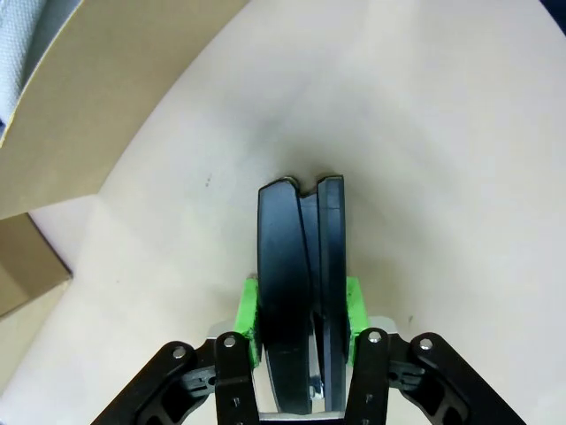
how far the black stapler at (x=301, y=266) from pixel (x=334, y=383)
5.8 cm.

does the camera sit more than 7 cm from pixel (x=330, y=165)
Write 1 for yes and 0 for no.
1

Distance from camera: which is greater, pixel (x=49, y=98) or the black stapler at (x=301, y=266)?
The black stapler at (x=301, y=266).

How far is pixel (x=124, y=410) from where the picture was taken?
7.0 cm.

